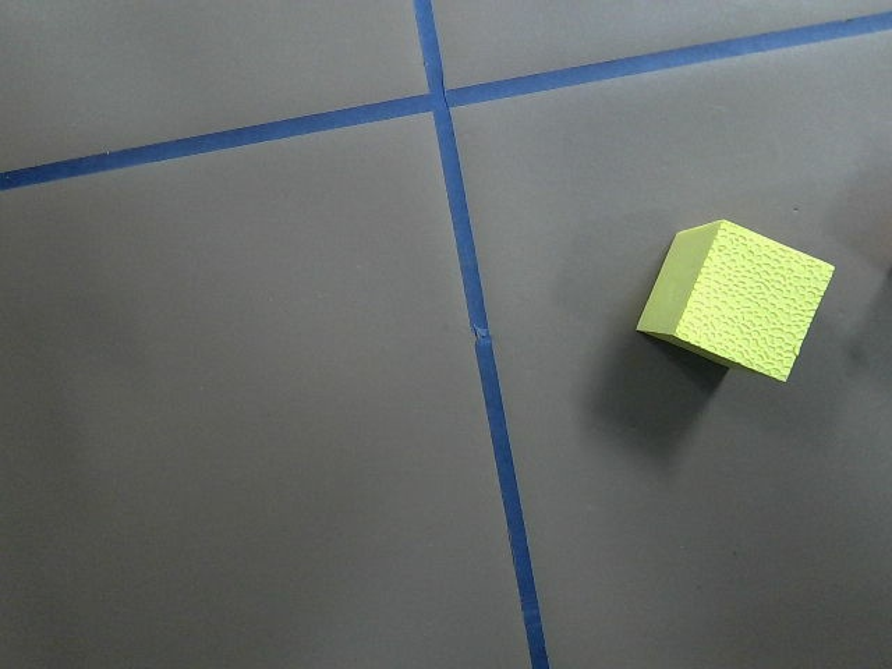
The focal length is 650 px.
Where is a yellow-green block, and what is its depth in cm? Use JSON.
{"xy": [735, 296], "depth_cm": 31.1}
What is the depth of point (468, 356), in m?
0.37
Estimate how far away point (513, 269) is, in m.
0.37
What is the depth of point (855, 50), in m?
0.37
